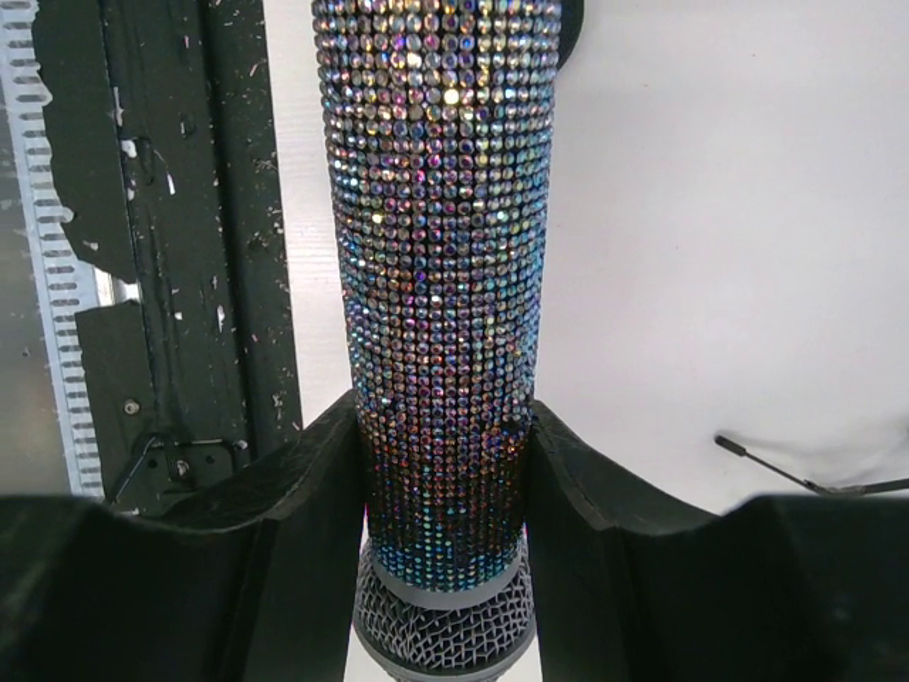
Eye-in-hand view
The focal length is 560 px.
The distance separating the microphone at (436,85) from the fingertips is 3.6 in.
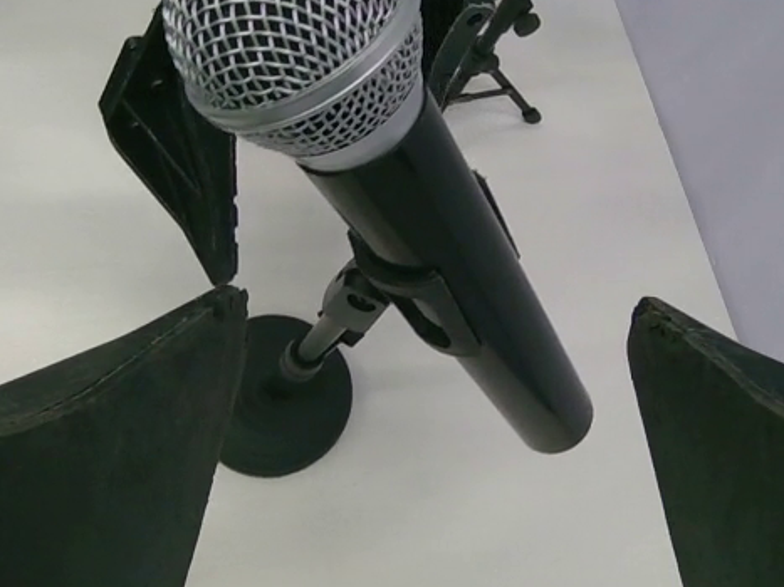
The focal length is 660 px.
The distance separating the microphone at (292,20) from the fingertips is 2.7 in.
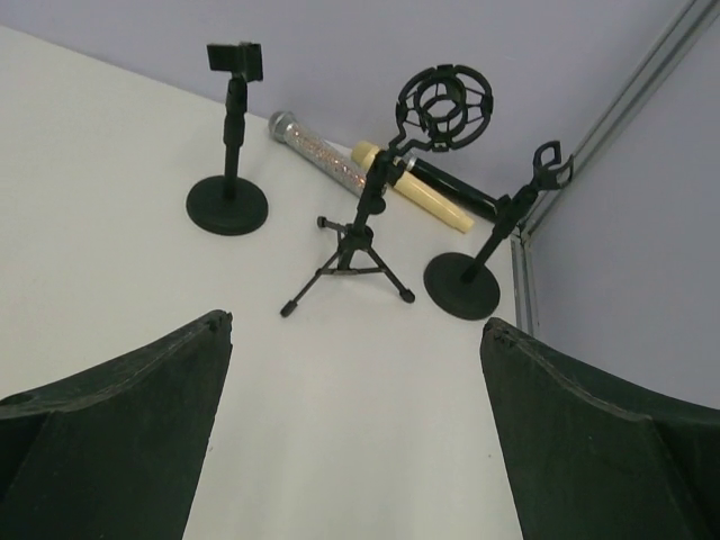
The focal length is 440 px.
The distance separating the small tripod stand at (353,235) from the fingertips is 14.7 in.
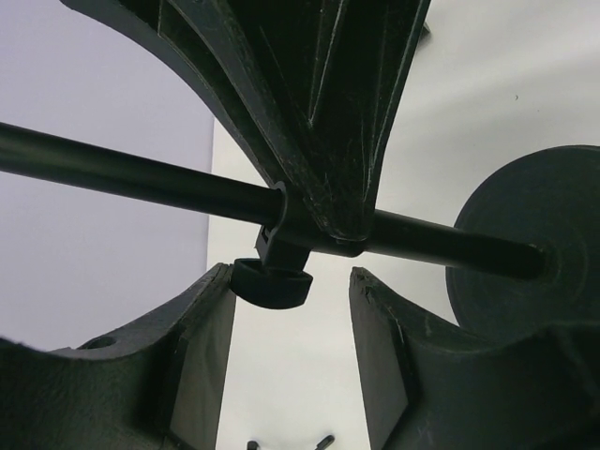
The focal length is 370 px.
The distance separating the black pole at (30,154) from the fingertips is 3.7 in.
